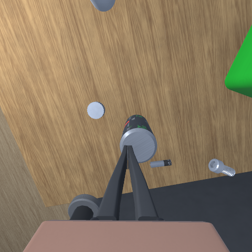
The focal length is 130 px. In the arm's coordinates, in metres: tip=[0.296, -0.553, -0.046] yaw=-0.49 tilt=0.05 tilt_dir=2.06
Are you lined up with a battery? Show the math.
Battery: at (160, 163)
Spot straight below the gripper: (128, 151)
Error right in the image ≈ 0.075 m
Error up in the image ≈ -0.083 m
Image right, in the arm's axes = (cos(yaw), sin(yaw)) = (cos(-0.49), sin(-0.49)) = (0.882, -0.471)
Image up, in the arm's axes = (-sin(yaw), cos(yaw)) = (0.471, 0.882)
Move = error right * image right + error up * image up = 0.075 * (0.882, -0.471) + (-0.083) * (0.471, 0.882) = (0.027, -0.109) m
New position = tip + move = (0.296, -0.553) + (0.027, -0.109) = (0.323, -0.662) m
Length of the move = sqrt(0.027^2 + (-0.109)^2) = 0.112 m
Lined up (within 0.02 m)? 0.112 >= 0.02, so no
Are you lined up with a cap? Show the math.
Cap: at (96, 109)
Spot straight below the gripper: (128, 151)
Error right in the image ≈ -0.077 m
Error up in the image ≈ 0.044 m
Image right, in the arm's axes = (cos(yaw), sin(yaw)) = (cos(-0.49), sin(-0.49)) = (0.882, -0.471)
Image up, in the arm's axes = (-sin(yaw), cos(yaw)) = (0.471, 0.882)
Move = error right * image right + error up * image up = -0.077 * (0.882, -0.471) + 0.044 * (0.471, 0.882) = (-0.047, 0.075) m
New position = tip + move = (0.296, -0.553) + (-0.047, 0.075) = (0.249, -0.478) m
Length of the move = sqrt((-0.047)^2 + 0.075^2) = 0.089 m
Lined up (within 0.02 m)? 0.089 >= 0.02, so no
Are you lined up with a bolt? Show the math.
Bolt: at (220, 168)
Spot straight below the gripper: (128, 151)
Error right in the image ≈ 0.204 m
Error up in the image ≈ -0.081 m
Image right, in the arm's axes = (cos(yaw), sin(yaw)) = (cos(-0.49), sin(-0.49)) = (0.882, -0.471)
Image up, in the arm's axes = (-sin(yaw), cos(yaw)) = (0.471, 0.882)
Move = error right * image right + error up * image up = 0.204 * (0.882, -0.471) + (-0.081) * (0.471, 0.882) = (0.142, -0.168) m
New position = tip + move = (0.296, -0.553) + (0.142, -0.168) = (0.438, -0.721) m
Length of the move = sqrt(0.142^2 + (-0.168)^2) = 0.220 m
Lined up (within 0.02 m)? 0.220 >= 0.02, so no
